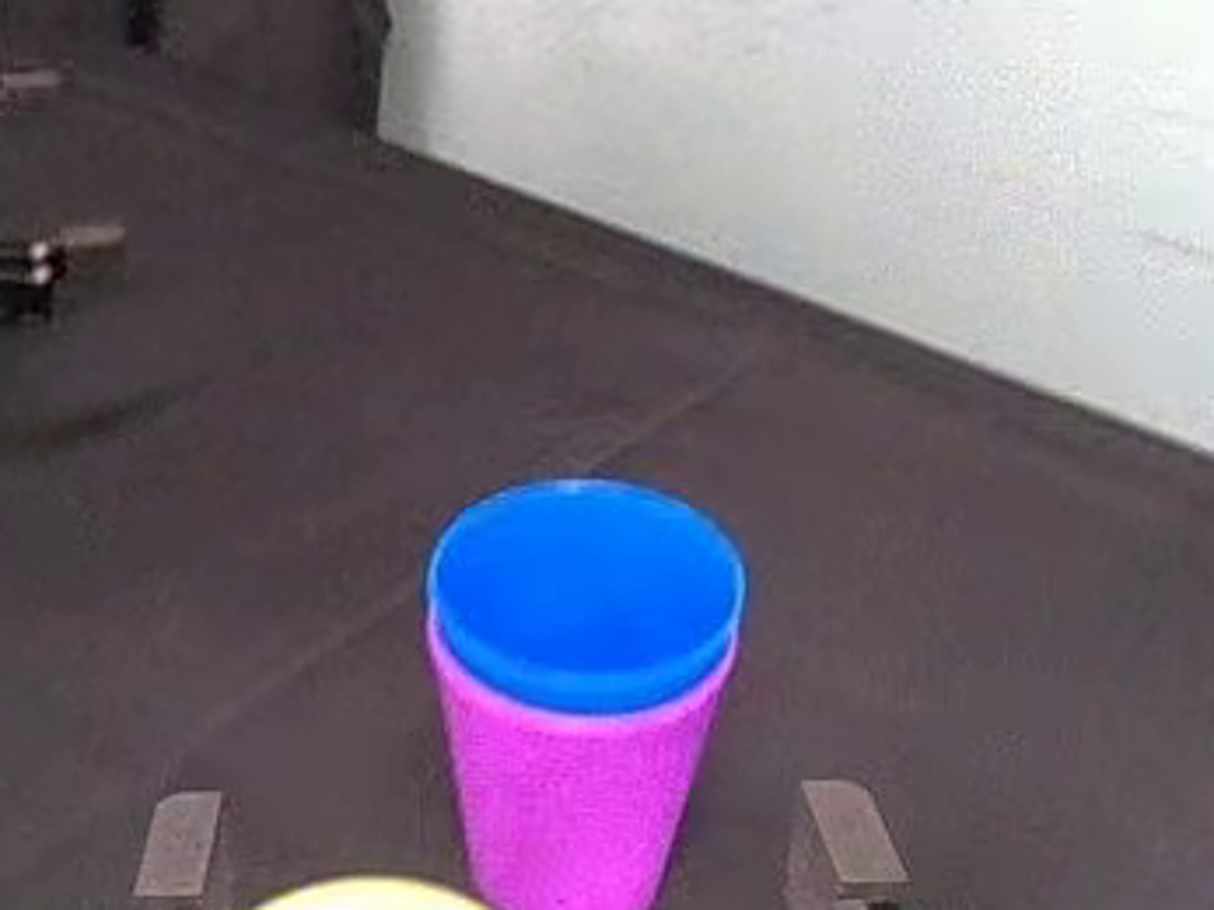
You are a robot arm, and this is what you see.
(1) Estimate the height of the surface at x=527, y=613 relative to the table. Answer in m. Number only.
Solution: 0.062
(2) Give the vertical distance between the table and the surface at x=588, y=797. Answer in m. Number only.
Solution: 0.061
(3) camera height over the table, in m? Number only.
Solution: 0.272
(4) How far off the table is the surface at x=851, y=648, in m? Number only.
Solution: 0.000
